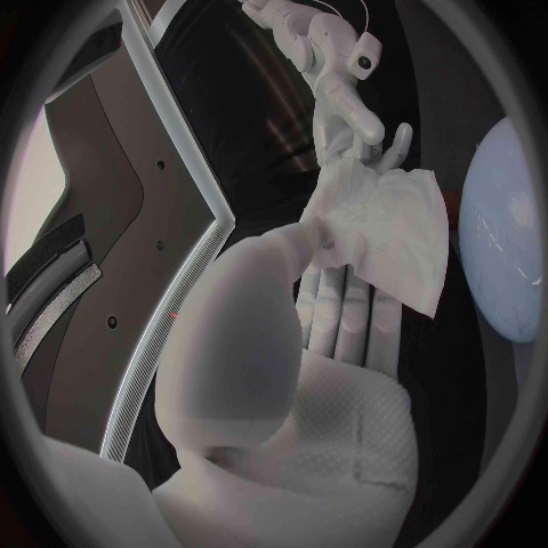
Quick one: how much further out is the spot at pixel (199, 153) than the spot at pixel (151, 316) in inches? 10.2
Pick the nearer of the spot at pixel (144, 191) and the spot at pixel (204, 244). spot at pixel (144, 191)
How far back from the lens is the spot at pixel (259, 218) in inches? 54.4
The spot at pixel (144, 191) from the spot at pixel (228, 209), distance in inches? 32.6
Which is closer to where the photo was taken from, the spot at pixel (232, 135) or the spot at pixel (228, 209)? spot at pixel (232, 135)
